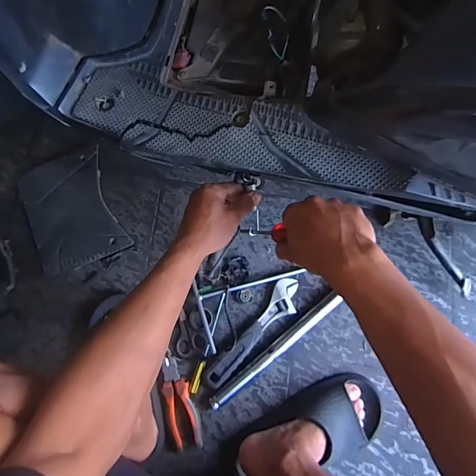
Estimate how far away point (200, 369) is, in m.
0.65
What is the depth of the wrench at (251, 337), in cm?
67.2
